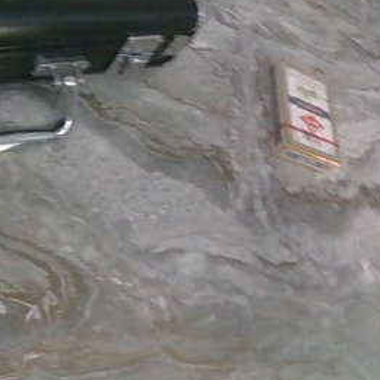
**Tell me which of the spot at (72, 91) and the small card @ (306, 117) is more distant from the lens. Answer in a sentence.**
The small card @ (306, 117) is the more distant one.

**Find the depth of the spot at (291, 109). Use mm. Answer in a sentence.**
The camera is 466 mm from the spot at (291, 109).

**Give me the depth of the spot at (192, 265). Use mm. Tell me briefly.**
371 mm.

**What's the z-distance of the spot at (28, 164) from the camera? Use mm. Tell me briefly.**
About 342 mm from the camera.

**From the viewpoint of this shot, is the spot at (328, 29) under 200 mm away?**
No.

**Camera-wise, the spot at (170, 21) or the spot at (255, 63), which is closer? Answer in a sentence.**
It's the spot at (170, 21).

